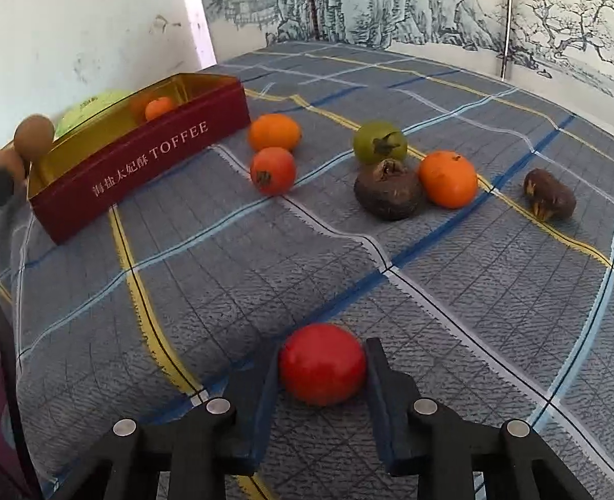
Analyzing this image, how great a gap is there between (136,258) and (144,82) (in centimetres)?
109.5

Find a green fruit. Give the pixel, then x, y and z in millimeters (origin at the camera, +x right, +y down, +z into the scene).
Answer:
[380,143], at (48, -71, 196)

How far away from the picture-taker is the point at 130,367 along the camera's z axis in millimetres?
120

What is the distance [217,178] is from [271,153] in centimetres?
6.2

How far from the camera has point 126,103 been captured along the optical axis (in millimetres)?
340

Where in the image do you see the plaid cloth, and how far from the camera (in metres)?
[471,306], 0.133 metres

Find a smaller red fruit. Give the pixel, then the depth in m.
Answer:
(273, 170), 0.194 m

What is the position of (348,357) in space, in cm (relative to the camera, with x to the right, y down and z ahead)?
(1.4, 3.5, 9.9)

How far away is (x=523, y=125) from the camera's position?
268mm

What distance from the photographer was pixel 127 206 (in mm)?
234

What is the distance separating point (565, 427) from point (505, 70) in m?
0.694

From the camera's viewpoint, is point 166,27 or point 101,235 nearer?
point 101,235

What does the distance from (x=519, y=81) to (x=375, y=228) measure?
61.8cm

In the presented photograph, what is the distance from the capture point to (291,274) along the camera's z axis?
0.479ft

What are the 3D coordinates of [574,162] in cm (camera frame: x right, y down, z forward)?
(26.1, -9.0, 21.6)

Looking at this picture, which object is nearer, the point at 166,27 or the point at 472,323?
the point at 472,323

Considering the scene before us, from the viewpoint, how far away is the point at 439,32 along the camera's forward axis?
532mm

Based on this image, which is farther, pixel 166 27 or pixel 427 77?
pixel 166 27

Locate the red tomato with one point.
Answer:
(323, 363)

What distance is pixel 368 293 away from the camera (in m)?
0.147

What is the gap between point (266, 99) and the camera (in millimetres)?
342
